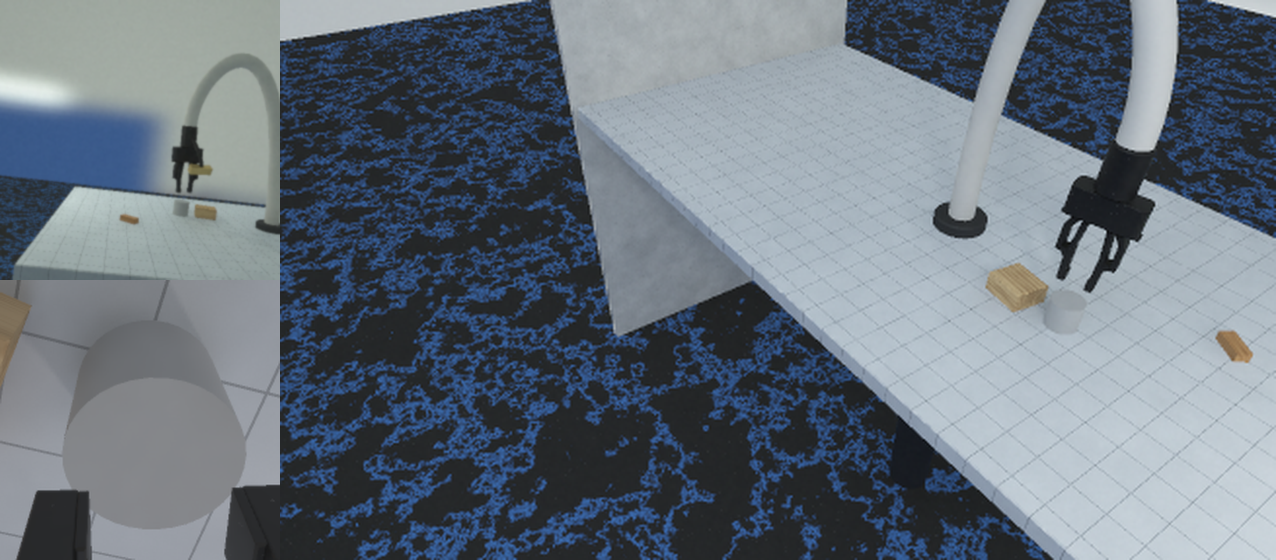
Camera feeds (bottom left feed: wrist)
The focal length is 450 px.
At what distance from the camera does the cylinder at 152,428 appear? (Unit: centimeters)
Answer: The camera is 11.5 centimeters from the cylinder at 152,428.
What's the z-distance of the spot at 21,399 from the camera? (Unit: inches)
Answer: It's 6.2 inches away.
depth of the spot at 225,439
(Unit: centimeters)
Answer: 11.8 centimeters or so.
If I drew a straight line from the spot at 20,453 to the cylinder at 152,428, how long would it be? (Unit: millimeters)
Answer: Looks like 74 millimeters.
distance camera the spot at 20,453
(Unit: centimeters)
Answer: Estimated at 17.1 centimeters.
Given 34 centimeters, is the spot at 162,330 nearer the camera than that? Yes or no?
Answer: yes
